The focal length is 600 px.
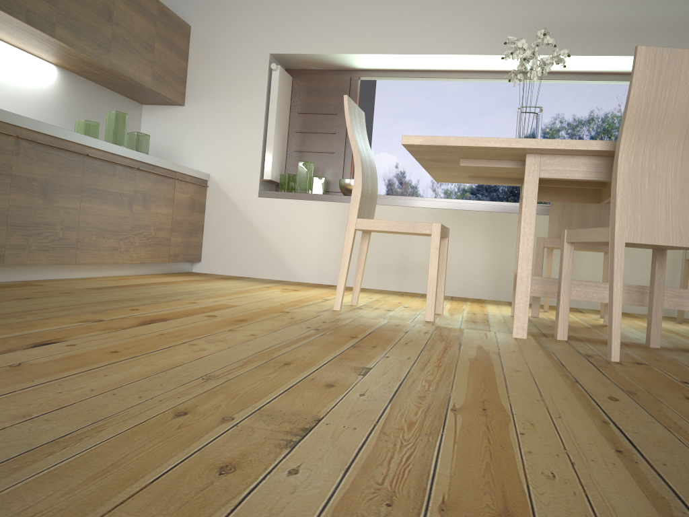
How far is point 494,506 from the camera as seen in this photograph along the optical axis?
73 centimetres

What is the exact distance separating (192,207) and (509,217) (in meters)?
2.38

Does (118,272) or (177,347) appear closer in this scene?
(177,347)

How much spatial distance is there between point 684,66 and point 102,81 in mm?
3728

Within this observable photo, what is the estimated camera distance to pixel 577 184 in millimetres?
2986

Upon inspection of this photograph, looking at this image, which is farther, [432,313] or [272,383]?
[432,313]

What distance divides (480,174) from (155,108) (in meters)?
3.05

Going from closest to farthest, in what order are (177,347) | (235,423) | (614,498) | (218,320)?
(614,498) → (235,423) → (177,347) → (218,320)

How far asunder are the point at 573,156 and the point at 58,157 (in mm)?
2512

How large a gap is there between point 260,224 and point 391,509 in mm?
4112

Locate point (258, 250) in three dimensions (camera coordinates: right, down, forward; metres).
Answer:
(-0.68, 0.07, 4.72)

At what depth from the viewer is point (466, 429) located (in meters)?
1.04

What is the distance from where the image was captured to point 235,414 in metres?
1.02

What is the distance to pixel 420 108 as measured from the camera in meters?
4.90

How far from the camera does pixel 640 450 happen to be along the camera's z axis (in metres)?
1.00

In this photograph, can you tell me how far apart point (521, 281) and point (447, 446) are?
148 centimetres

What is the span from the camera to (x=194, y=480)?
733 mm

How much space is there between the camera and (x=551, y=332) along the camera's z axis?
260cm

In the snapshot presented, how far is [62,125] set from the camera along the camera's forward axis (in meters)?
4.04

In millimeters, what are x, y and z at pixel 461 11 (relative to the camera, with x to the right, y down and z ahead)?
(871, -1702, 4425)

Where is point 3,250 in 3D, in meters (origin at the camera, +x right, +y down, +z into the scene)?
(-1.60, 0.05, 2.80)

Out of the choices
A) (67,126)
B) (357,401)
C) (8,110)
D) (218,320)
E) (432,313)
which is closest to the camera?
(357,401)
